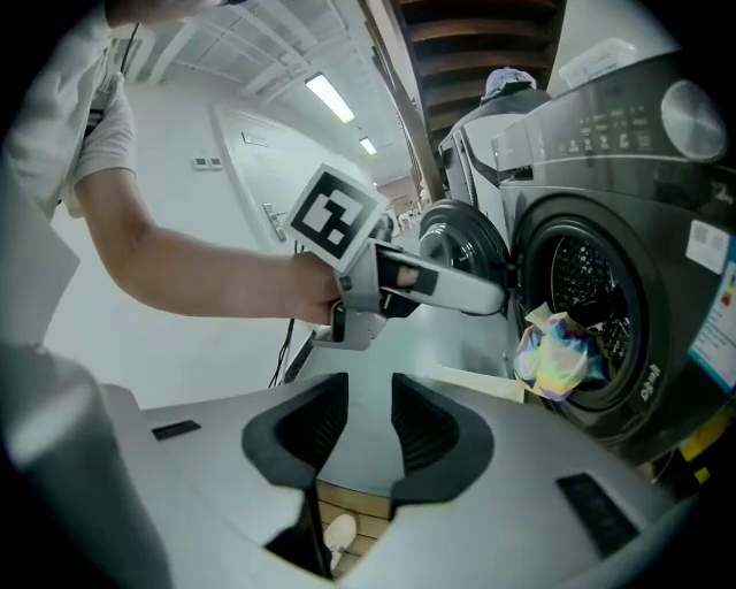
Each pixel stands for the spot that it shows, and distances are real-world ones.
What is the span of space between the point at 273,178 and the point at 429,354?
182.7cm

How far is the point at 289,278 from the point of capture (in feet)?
0.482

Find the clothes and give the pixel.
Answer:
(557, 350)

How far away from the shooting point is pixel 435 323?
3.561 ft

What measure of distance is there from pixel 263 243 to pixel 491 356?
154.8 cm

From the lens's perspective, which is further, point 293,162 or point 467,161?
point 293,162

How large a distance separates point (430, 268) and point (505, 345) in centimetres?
90.6

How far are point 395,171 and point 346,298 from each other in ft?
17.459

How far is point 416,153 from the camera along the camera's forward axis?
135.9cm

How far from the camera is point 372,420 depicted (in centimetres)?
67.6

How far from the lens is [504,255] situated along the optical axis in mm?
420

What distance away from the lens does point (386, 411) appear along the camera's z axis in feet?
2.278

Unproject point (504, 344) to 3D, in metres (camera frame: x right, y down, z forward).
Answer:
(0.682, 0.262, 0.723)

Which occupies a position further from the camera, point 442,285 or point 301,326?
point 301,326

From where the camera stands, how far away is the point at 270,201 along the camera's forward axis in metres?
1.205

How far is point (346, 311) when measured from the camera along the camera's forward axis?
0.152 meters

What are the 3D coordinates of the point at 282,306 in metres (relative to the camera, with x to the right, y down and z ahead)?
(-0.081, 0.013, 0.152)

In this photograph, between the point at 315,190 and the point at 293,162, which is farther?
the point at 293,162
